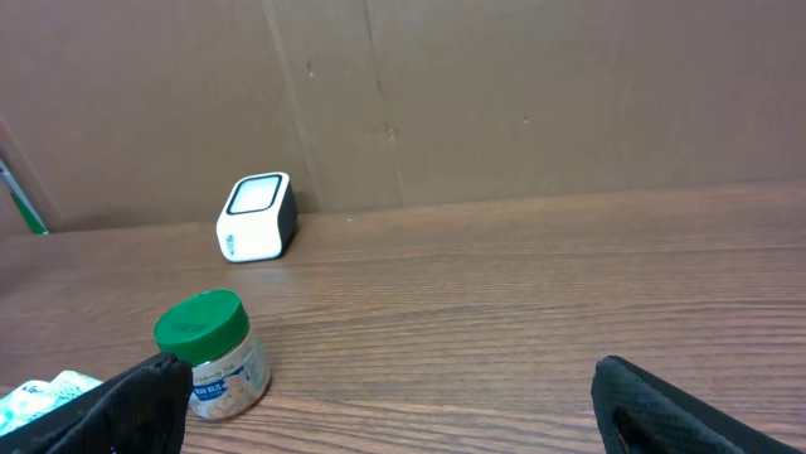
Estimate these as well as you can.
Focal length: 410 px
**Could you estimate how far the white box-shaped scanner is from the camera?
A: 2475 mm B: 1166 mm C: 5254 mm D: 549 mm**
D: 549 mm

**Not the length, the width: how wide is the white box-shaped scanner?
A: 174 mm B: 112 mm**
B: 112 mm

